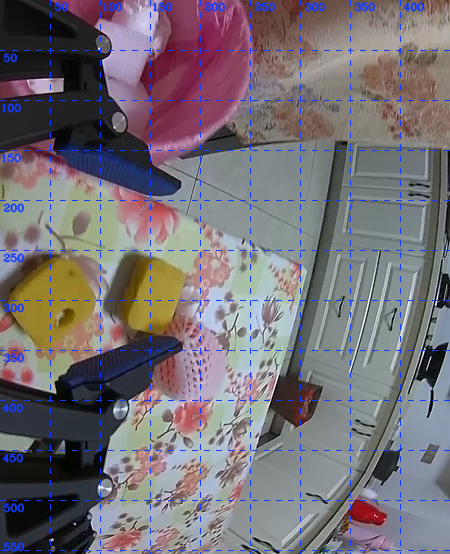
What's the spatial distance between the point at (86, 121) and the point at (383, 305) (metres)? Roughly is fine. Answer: roughly 1.63 m
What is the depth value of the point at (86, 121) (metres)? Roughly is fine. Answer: roughly 0.06 m
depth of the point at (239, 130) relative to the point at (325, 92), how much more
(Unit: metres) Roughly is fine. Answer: roughly 0.20 m
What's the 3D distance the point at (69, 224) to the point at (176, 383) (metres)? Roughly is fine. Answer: roughly 0.17 m
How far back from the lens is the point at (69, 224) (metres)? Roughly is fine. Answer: roughly 0.22 m
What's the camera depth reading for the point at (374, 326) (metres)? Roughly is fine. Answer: roughly 1.42 m
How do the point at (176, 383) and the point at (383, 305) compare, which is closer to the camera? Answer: the point at (176, 383)
